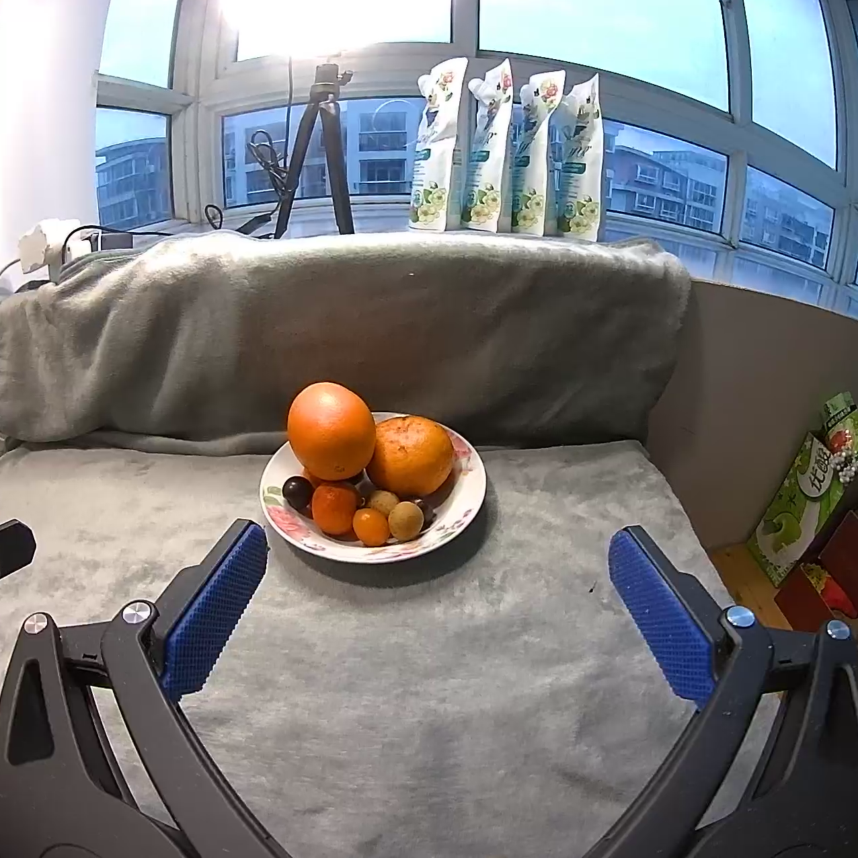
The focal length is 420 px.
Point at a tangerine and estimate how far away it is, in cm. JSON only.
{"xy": [329, 422], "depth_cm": 27.4}
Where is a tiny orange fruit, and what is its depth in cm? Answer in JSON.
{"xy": [336, 501], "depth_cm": 28.2}
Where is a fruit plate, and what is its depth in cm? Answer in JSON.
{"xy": [459, 498], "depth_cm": 31.5}
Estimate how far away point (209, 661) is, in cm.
7.0
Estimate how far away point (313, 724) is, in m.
0.17
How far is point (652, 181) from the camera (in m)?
0.98
